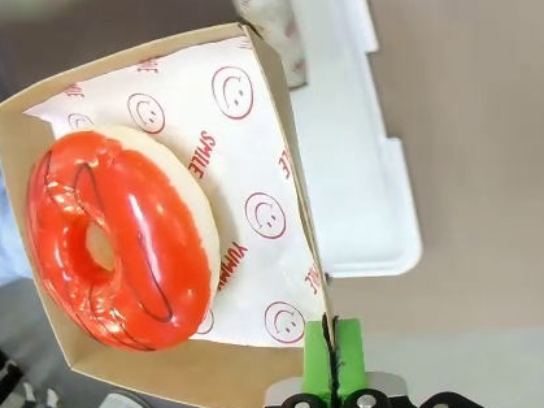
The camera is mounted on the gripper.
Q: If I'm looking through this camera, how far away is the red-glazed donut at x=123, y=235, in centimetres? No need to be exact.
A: 15 centimetres
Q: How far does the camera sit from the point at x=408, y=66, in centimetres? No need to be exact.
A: 48 centimetres
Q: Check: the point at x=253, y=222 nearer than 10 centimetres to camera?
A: nope
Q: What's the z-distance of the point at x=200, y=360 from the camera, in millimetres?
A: 204 millimetres
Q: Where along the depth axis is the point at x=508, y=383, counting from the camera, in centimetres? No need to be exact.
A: 160 centimetres
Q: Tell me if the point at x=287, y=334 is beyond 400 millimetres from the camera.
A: nope
